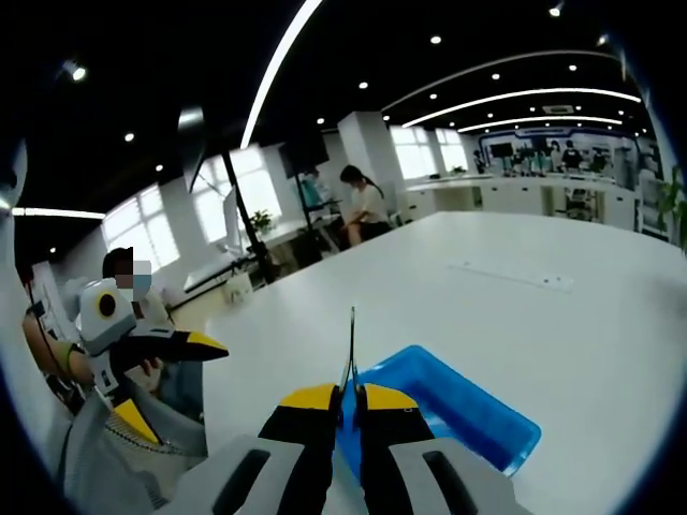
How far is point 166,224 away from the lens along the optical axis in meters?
3.022

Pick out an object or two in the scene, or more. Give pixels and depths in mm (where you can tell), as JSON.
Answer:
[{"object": "tweezers", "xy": [351, 342]}, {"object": "container", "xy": [462, 412], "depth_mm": 166}]

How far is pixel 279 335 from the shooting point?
0.420 m

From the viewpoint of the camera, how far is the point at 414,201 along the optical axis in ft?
10.501

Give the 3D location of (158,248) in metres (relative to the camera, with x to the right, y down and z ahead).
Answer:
(-3.358, -0.480, 3.006)

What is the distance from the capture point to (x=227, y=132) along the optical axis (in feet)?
9.257

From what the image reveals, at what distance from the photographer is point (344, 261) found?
0.742 metres

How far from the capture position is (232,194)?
69.8 centimetres

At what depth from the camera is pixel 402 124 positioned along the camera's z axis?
4453mm

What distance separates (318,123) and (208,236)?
298.1cm

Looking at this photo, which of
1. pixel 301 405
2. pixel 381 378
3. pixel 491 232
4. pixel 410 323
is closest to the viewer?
pixel 301 405

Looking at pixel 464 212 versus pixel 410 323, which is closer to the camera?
pixel 410 323

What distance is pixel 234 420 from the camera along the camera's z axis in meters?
0.234

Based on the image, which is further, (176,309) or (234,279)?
(176,309)

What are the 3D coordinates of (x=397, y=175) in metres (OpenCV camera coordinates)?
(0.942, -1.841, 3.828)

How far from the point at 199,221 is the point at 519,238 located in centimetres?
427.8

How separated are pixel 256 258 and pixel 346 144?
3794 millimetres

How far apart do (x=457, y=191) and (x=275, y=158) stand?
129.28 inches
